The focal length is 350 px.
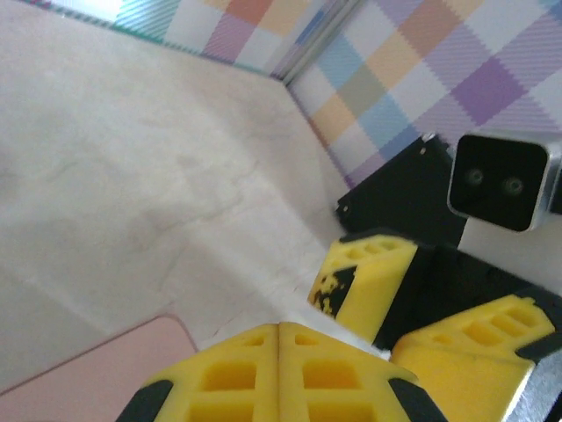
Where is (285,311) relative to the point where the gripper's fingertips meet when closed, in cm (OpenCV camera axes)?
(1.1, 8.7, 33.0)

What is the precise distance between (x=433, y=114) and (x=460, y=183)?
575mm

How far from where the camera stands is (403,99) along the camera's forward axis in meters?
0.709

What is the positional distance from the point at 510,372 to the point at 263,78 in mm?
761

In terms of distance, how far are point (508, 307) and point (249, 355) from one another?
0.105 meters

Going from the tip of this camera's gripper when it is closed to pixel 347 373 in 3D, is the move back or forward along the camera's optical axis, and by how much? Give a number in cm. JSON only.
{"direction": "back", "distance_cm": 2.3}

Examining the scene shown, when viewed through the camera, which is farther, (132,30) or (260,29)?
(260,29)

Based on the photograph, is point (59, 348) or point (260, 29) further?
point (260, 29)

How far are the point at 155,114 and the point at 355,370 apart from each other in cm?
47.3

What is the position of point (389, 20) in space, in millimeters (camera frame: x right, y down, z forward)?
(236, -398, 711)

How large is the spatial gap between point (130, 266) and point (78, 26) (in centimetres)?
36.6

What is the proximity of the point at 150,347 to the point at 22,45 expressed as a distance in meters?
0.393

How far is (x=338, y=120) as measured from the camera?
0.809 meters

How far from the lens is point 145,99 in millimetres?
475

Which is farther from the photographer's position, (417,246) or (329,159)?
(329,159)

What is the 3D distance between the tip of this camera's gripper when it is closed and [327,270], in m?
0.057

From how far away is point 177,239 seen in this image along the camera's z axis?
380 mm

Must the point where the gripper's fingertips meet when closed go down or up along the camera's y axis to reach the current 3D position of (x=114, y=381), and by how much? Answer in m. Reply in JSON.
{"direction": "down", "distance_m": 0.060}

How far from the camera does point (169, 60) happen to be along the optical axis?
569 mm

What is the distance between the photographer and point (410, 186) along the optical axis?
1.716ft

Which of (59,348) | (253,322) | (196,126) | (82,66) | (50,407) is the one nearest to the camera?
(50,407)

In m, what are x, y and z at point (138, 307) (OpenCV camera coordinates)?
(-0.125, 0.086, 0.312)

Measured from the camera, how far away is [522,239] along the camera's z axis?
158mm

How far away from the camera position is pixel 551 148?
139mm

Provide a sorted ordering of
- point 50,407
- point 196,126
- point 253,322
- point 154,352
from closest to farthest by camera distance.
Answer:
point 50,407
point 154,352
point 253,322
point 196,126

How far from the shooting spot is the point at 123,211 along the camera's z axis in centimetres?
35.7

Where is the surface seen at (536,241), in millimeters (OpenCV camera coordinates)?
(117, 13, 153)
